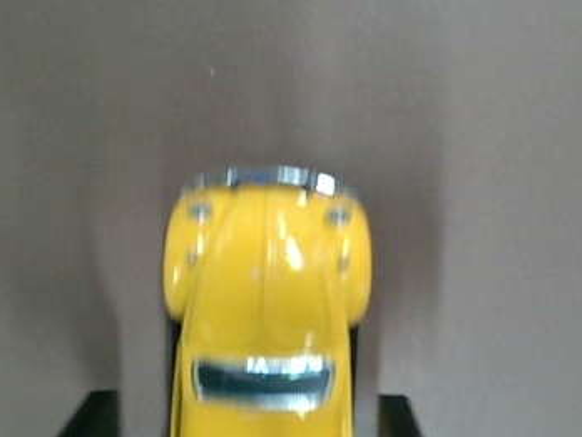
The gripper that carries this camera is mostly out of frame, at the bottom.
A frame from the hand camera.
Is the yellow beetle car at pixel <266, 404> less than 9 centimetres from the gripper's fingertips?

Yes.

